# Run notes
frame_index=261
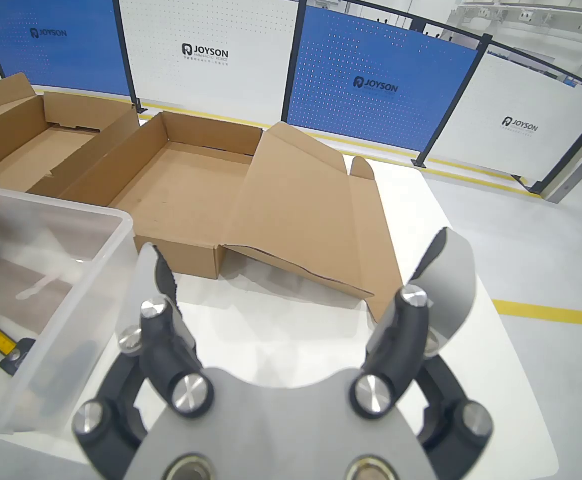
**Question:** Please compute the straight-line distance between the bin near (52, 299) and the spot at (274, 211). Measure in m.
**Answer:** ~0.286 meters.

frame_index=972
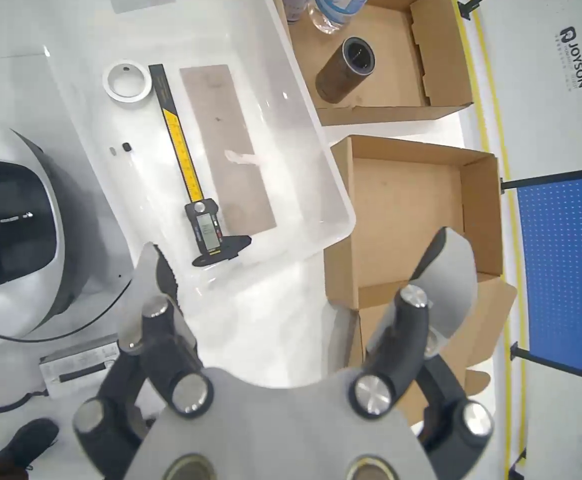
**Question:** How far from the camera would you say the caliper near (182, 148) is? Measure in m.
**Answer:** ~0.265 meters.

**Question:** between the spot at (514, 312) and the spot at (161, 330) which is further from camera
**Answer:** The spot at (514, 312).

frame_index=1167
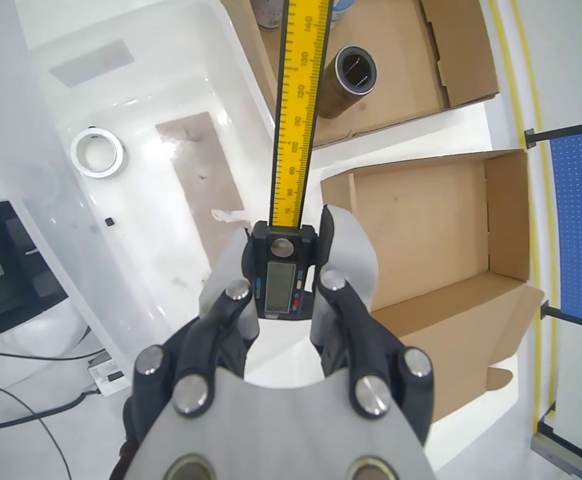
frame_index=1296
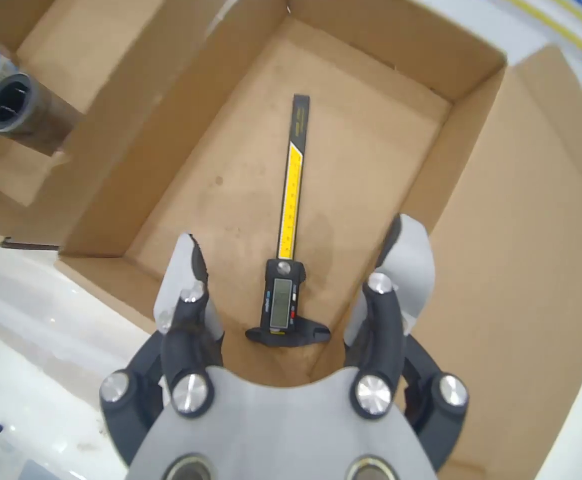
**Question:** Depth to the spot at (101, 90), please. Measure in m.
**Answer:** ~0.160 meters.

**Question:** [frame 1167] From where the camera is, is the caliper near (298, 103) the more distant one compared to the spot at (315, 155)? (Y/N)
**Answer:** N.

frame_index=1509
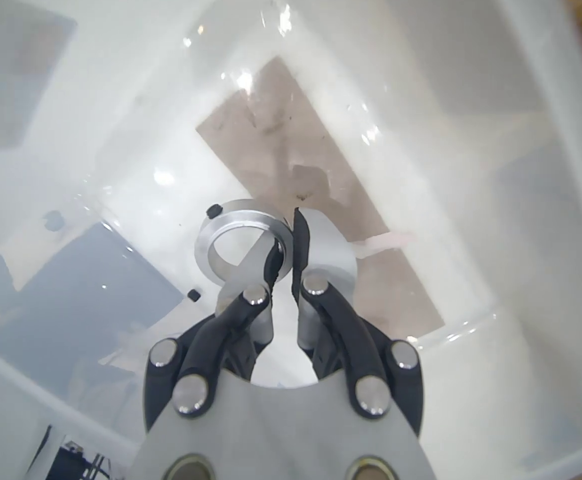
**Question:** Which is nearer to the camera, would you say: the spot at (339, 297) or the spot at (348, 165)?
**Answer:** The spot at (339, 297).

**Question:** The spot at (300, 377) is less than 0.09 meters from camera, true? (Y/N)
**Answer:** N.

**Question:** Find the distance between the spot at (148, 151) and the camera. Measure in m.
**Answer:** ~0.133 meters.

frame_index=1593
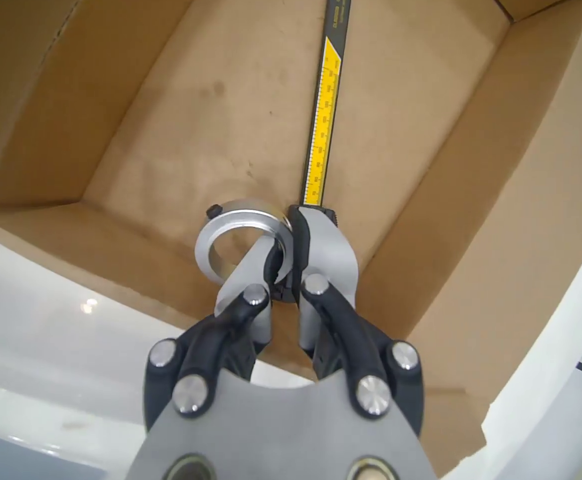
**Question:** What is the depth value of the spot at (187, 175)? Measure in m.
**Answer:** ~0.155 meters.

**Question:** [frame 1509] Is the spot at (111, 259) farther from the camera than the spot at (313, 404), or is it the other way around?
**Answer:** The spot at (111, 259).

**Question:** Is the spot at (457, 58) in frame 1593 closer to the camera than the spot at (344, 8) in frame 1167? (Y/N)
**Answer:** Y.

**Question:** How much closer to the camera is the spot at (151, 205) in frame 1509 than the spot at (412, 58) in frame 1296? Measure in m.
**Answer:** 0.071 meters.

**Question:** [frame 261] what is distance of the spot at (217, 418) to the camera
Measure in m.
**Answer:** ~0.056 meters.

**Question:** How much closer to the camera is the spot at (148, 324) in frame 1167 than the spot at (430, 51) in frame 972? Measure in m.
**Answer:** 0.114 meters.

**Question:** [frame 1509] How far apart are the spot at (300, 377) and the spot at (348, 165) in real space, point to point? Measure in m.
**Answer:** ~0.181 meters.

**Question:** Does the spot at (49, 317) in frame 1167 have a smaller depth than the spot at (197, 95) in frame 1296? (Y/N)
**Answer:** N.

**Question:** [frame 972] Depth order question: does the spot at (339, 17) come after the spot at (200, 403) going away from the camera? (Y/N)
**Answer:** Y.

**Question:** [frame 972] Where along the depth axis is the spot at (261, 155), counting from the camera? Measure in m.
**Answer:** ~0.307 meters.

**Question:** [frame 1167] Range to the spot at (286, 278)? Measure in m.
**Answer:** ~0.122 meters.

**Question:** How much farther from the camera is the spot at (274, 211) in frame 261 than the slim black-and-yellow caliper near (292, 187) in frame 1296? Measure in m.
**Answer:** 0.119 meters.

